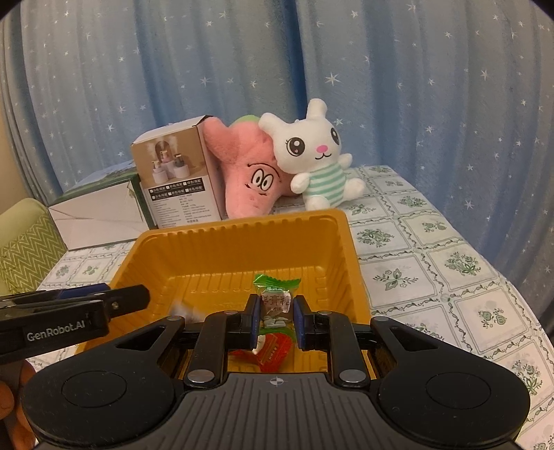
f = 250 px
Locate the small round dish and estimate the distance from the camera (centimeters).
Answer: no small round dish in this image
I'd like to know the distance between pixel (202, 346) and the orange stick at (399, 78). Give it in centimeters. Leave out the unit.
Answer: orange stick not visible
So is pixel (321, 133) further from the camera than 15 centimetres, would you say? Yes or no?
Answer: yes
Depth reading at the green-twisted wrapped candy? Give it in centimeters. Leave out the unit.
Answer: 13.5
